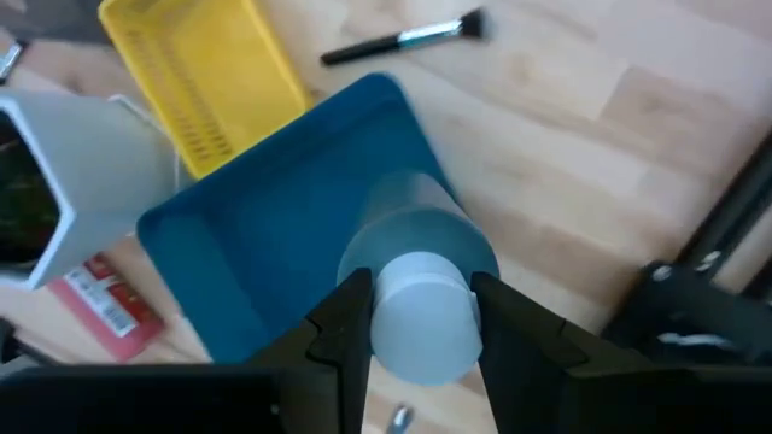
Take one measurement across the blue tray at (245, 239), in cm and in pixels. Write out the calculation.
True size ≈ 25.3 cm
Edges: (177, 297), (426, 142)
Size in pixels = sqrt((426 - 177)^2 + (297 - 142)^2) = 293 px
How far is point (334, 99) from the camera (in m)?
0.274
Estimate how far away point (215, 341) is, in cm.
34.9
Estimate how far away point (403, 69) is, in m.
0.320
